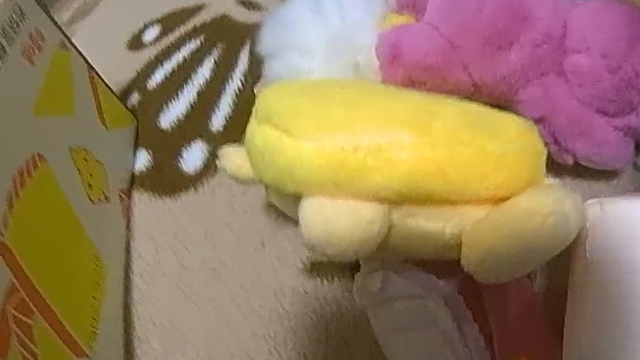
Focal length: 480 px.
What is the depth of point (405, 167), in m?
0.092
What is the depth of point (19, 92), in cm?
14.2
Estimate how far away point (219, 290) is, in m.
0.177
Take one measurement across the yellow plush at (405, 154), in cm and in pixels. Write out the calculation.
True size: about 3.8 cm
Opposite edges: (390, 258), (415, 91)
Apparent size = sqrt((415 - 390)^2 + (258 - 91)^2) = 169 px
